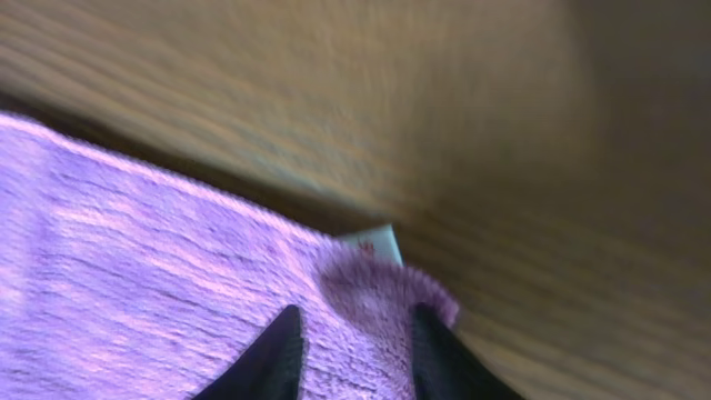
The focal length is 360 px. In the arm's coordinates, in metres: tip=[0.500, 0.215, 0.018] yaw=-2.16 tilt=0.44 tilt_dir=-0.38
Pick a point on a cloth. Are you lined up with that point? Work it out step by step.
Cloth: pixel (153, 268)
Spot straight below the gripper: (357, 311)
Error right in the picture ~ -0.071 m
Error up in the picture ~ 0.010 m
Picture right, in the arm's axes = (cos(yaw), sin(yaw)) = (cos(-2.16), sin(-2.16)) = (-0.556, -0.831)
Picture up, in the arm's axes = (-sin(yaw), cos(yaw)) = (0.831, -0.556)
Move = error right * picture right + error up * picture up = -0.071 * (-0.556, -0.831) + 0.010 * (0.831, -0.556) = (0.048, 0.053) m
New position = tip + move = (0.500, 0.215) + (0.048, 0.053) = (0.548, 0.268) m
Length of the move = sqrt(0.048**2 + 0.053**2) = 0.072 m
Lined up (within 0.02 m)? 0.072 >= 0.02, so no
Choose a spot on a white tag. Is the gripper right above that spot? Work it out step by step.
White tag: pixel (373, 240)
Spot straight below the gripper: (357, 311)
Error right in the picture ~ 0.005 m
Error up in the picture ~ 0.021 m
Picture right, in the arm's axes = (cos(yaw), sin(yaw)) = (cos(-2.16), sin(-2.16)) = (-0.556, -0.831)
Picture up, in the arm's axes = (-sin(yaw), cos(yaw)) = (0.831, -0.556)
Move = error right * picture right + error up * picture up = 0.005 * (-0.556, -0.831) + 0.021 * (0.831, -0.556) = (0.015, -0.016) m
New position = tip + move = (0.500, 0.215) + (0.015, -0.016) = (0.515, 0.199) m
Length of the move = sqrt(0.015**2 + (-0.016)**2) = 0.022 m
Lined up (within 0.02 m)? 0.022 >= 0.02, so no
